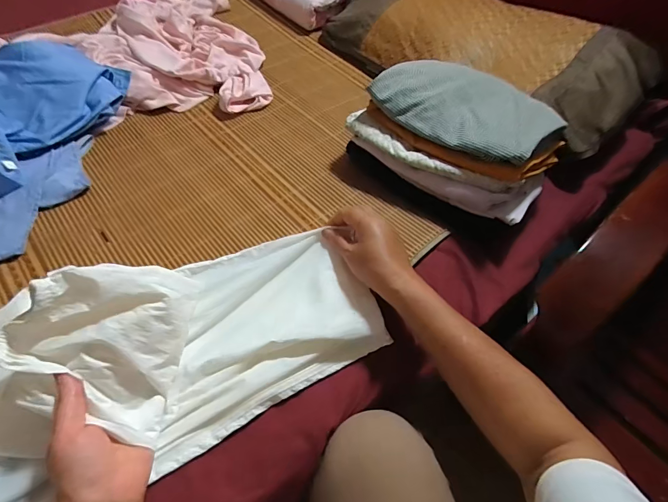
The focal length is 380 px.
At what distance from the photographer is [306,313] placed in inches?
17.67

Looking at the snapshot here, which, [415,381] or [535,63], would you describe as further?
[535,63]

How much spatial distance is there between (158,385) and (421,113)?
19.46 inches

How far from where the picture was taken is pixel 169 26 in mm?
826

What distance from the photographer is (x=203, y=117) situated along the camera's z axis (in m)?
0.734

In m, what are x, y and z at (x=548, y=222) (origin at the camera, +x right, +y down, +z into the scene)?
(0.345, -0.046, 0.611)

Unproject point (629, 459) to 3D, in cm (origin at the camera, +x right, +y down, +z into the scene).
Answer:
(42.1, 29.7, 54.3)

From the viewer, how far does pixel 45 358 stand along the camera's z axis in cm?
35.4

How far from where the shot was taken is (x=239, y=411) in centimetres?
39.6

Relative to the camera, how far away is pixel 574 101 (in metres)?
0.643

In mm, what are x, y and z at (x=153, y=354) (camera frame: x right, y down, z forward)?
(-180, 103, 378)

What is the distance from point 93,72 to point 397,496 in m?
0.792

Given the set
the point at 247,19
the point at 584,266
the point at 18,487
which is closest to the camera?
the point at 18,487

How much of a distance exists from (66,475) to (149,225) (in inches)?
13.64

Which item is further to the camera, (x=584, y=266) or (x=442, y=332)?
(x=584, y=266)

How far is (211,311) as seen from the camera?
45.4 centimetres

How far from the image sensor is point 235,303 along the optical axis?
0.462 meters

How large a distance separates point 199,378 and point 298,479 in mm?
150

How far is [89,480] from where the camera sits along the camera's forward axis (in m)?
0.302

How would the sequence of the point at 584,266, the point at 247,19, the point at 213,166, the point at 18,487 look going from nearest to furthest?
the point at 18,487 < the point at 584,266 < the point at 213,166 < the point at 247,19

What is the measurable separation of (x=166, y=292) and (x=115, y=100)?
1.568ft

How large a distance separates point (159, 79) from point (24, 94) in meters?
0.215

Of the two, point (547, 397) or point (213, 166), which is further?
point (213, 166)
